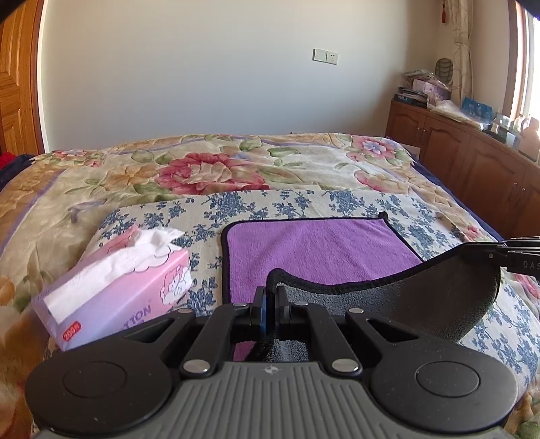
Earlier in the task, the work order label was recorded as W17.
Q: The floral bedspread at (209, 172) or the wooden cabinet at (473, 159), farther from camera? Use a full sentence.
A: Of the floral bedspread at (209, 172) and the wooden cabinet at (473, 159), the one with the larger depth is the wooden cabinet.
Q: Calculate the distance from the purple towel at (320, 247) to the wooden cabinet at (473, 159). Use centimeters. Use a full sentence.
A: The distance separating the purple towel at (320, 247) and the wooden cabinet at (473, 159) is roughly 126.3cm.
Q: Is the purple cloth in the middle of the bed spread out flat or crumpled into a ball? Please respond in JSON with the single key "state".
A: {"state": "spread out flat"}
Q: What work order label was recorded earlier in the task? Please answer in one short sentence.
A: The recorded work order label was W17.
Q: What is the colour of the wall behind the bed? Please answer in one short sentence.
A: The wall behind the bed is off-white.
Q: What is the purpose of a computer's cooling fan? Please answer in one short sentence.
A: A cooling fan moves air to carry heat away from the computer's components.
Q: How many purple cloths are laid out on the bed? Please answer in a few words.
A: One purple cloth.
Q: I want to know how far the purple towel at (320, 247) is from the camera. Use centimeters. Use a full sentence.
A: The range from the camera to the purple towel at (320, 247) is 34.7cm.
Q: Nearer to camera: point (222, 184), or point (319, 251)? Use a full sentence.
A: The nearer to the camera, of point (222, 184) and point (319, 251), is point (319, 251).
